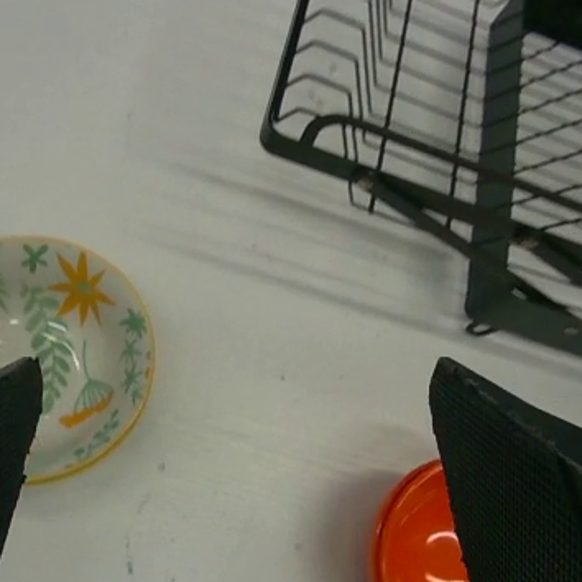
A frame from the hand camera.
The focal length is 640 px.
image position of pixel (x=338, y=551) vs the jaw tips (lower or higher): lower
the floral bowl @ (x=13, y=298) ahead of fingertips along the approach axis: 150 millimeters
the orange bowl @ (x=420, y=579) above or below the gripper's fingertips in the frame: below
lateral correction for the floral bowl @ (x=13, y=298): left
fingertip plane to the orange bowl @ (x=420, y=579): 37 millimeters
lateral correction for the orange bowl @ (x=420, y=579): right
